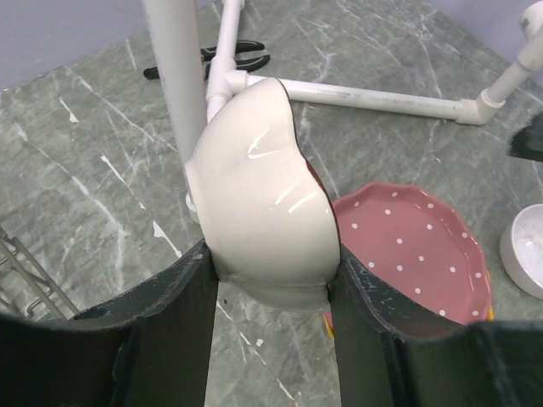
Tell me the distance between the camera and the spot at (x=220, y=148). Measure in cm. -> 12.2
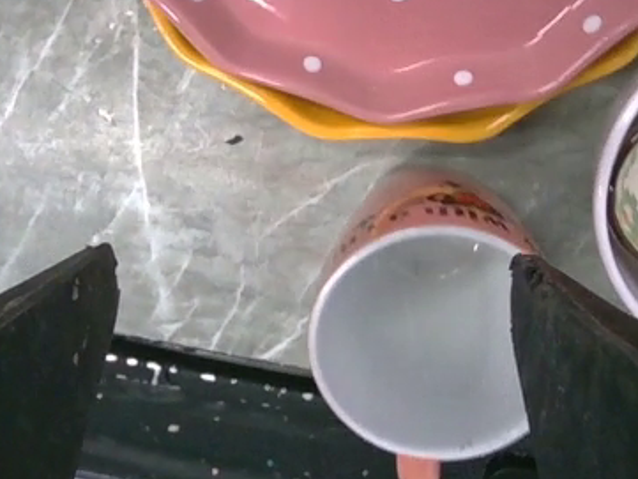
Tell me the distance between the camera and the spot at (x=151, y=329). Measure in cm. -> 31.3
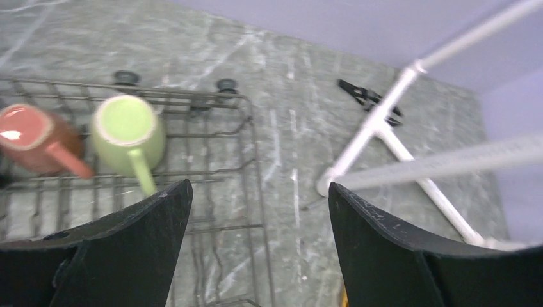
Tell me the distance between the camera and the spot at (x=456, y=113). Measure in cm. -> 72.0
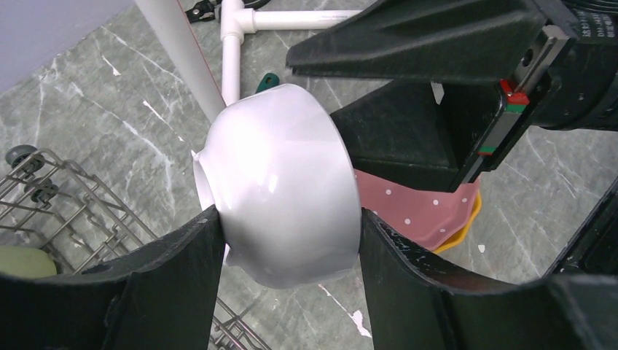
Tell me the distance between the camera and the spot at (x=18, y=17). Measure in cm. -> 41.7
